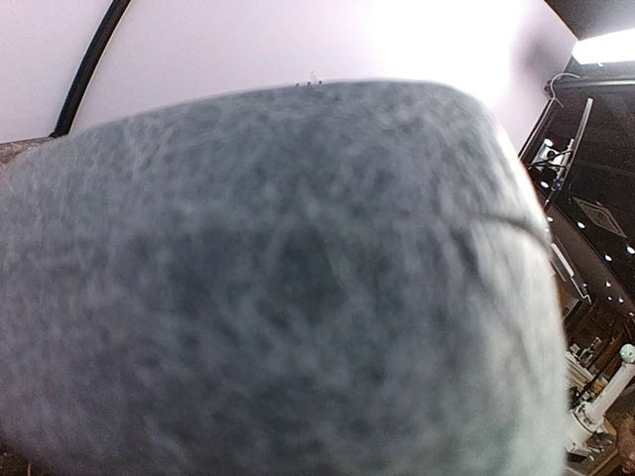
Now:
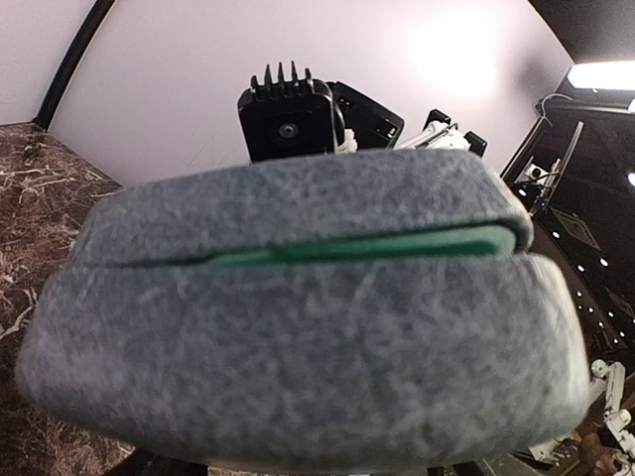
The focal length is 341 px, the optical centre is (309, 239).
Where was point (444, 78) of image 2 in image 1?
[449, 67]
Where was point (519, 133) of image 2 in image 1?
[530, 116]
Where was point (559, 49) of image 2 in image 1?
[562, 27]
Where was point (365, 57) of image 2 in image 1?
[370, 51]
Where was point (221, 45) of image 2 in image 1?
[228, 50]
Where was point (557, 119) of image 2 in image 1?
[567, 99]
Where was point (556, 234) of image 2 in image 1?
[581, 224]
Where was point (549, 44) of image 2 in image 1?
[551, 23]
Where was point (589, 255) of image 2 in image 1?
[616, 244]
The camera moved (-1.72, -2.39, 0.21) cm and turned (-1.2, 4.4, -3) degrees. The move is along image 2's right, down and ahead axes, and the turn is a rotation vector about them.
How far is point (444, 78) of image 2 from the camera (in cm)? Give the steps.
Same point in image 1: (449, 67)
Lens distortion: too large to triangulate
Depth by eye ≈ 65.7 cm
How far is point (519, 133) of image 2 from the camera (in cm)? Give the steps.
Same point in image 1: (530, 116)
Lens distortion: too large to triangulate
Depth by eye ≈ 70.4 cm
